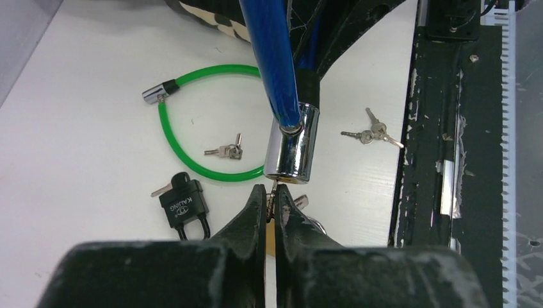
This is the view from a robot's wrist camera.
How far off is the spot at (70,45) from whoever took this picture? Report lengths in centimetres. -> Approx. 53.8 centimetres.
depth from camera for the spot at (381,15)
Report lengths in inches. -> Approx. 5.0 inches.
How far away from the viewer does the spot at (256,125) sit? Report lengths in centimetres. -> Approx. 41.3 centimetres.
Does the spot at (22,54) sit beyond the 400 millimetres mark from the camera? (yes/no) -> Yes.
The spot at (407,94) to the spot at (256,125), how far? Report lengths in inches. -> Approx. 8.7 inches.
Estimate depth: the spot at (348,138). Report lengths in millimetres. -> Approx. 384 millimetres.
